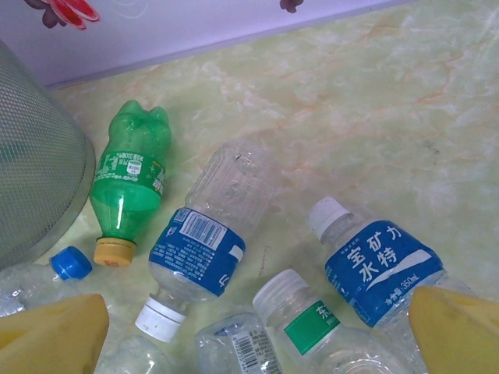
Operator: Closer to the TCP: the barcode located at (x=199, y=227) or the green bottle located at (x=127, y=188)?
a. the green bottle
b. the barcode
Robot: b
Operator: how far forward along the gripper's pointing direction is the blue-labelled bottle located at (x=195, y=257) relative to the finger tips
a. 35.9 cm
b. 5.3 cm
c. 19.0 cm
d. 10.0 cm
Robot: d
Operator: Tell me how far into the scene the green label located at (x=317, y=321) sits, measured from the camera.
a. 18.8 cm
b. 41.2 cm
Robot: a
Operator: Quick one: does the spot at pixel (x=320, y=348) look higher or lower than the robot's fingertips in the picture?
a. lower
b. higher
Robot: a
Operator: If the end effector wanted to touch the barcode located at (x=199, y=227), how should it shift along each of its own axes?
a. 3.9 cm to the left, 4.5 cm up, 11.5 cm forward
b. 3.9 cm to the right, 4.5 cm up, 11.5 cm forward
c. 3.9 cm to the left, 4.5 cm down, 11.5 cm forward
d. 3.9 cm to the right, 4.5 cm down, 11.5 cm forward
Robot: c
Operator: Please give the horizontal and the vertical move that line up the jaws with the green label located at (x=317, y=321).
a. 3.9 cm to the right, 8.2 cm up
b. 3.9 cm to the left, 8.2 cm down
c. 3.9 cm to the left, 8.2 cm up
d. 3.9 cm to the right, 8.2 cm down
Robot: d
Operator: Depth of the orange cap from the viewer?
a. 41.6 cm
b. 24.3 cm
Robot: b
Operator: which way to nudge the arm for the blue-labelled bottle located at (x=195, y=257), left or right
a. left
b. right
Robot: a
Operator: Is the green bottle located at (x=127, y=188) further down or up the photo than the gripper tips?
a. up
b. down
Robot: a
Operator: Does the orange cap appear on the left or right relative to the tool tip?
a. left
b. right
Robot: a
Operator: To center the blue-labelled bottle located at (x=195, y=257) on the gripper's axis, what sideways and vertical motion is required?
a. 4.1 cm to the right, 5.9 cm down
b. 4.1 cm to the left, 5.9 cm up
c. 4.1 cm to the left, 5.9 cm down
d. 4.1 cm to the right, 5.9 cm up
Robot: c
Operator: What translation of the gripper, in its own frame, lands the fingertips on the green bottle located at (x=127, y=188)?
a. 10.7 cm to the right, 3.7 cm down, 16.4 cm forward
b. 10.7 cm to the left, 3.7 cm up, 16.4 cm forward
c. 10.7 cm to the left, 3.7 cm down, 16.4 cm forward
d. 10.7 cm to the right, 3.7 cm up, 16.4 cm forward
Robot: c
